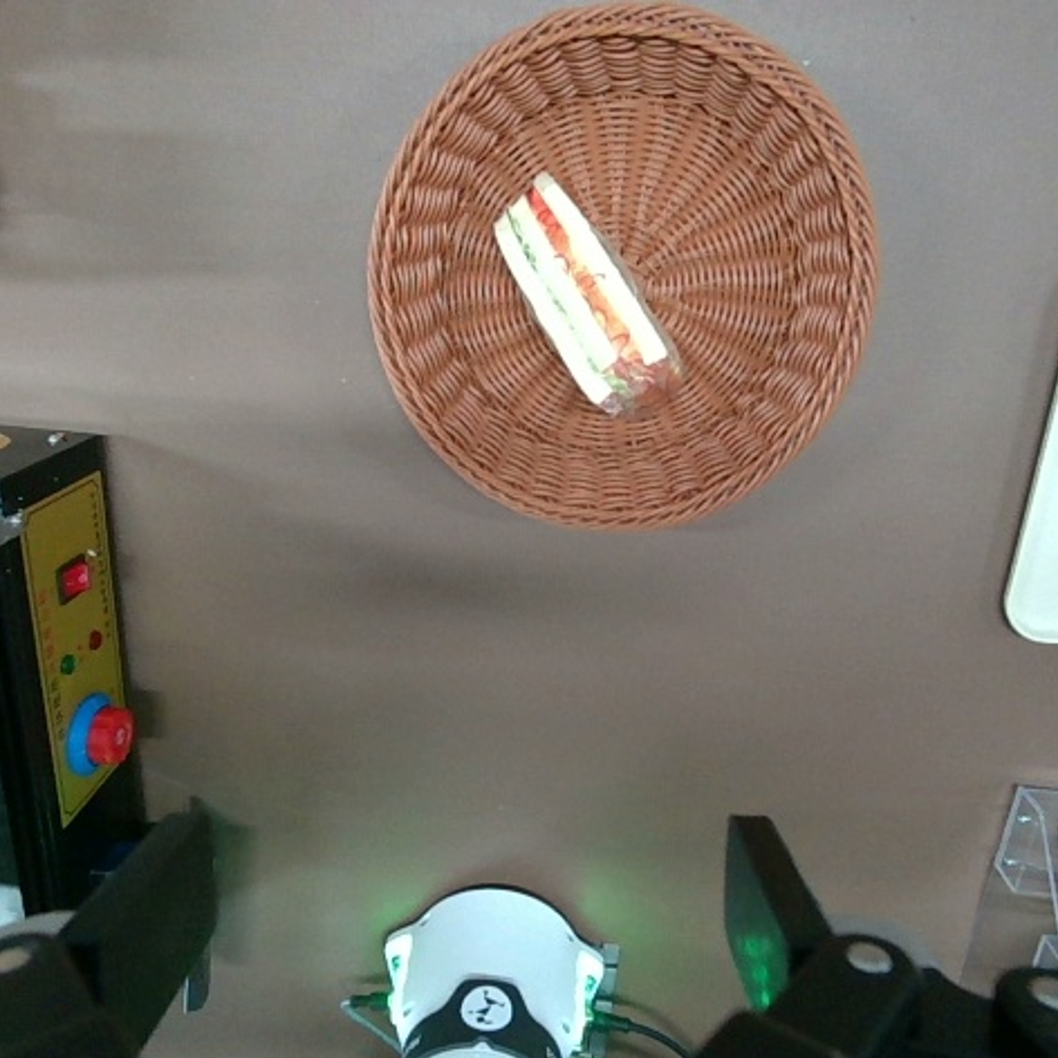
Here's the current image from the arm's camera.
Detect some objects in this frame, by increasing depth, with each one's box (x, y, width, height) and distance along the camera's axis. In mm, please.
- wrapped sandwich: [495, 173, 189, 244]; 469 mm
- brown wicker basket: [368, 2, 508, 527]; 518 mm

